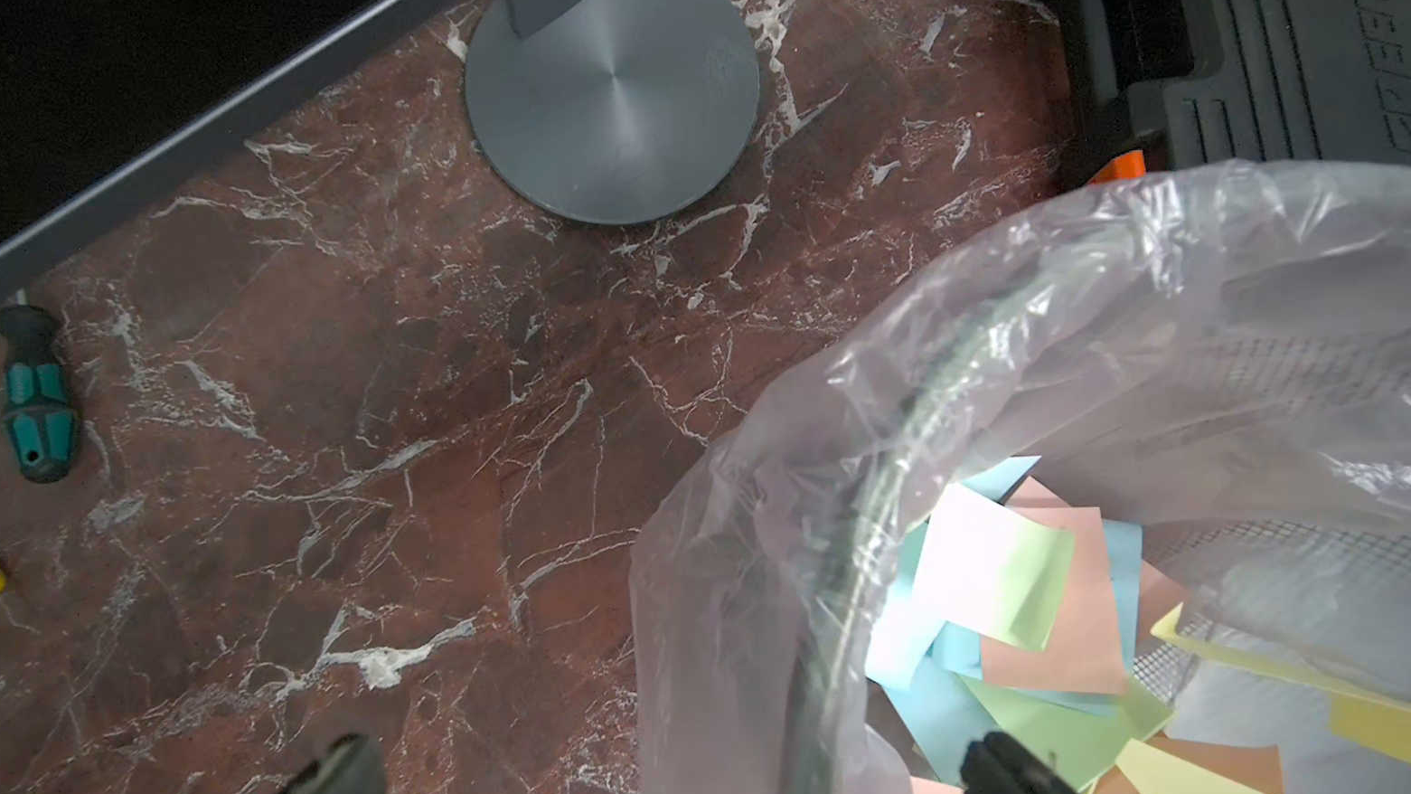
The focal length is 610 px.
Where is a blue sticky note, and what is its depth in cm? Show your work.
Pixel: (941, 712)
Edge pixels: (915, 740), (975, 698)
Apparent size = √((975 − 915)² + (740 − 698)²) = 73 px
Physical size ≈ 3.2 cm
Depth = focal length × physical size / apparent size = 610 × 3.2 / 73 = 26.7 cm
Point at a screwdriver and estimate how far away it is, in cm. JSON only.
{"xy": [43, 421], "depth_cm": 34.1}
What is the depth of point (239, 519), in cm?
35.9
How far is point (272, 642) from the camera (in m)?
0.35
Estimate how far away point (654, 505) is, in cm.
36.9
